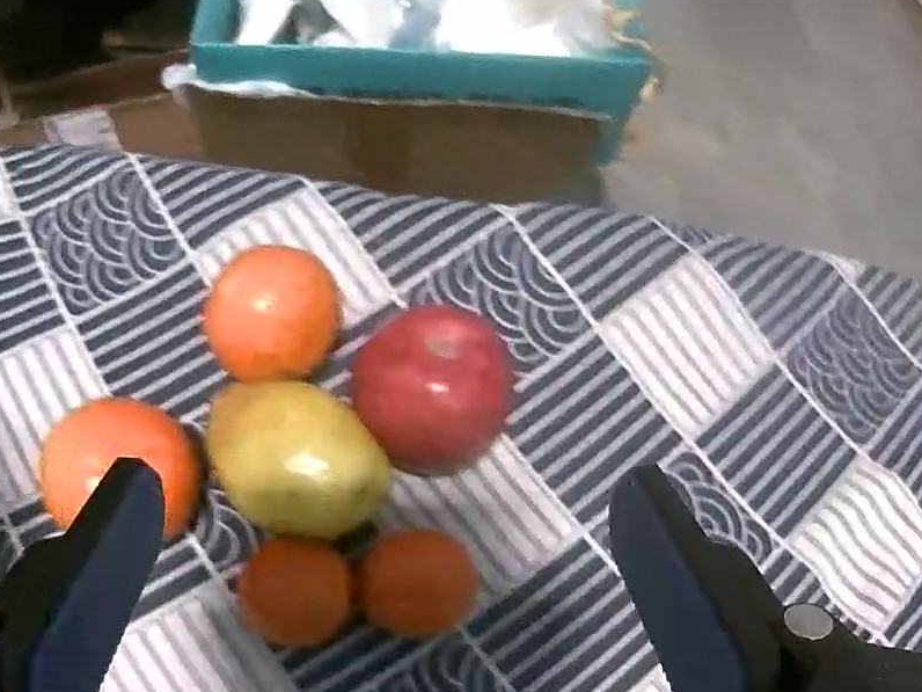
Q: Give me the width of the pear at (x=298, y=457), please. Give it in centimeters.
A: 6.0 cm
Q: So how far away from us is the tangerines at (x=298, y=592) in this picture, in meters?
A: 0.251 m
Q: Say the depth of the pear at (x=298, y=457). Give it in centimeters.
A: 25.7 cm
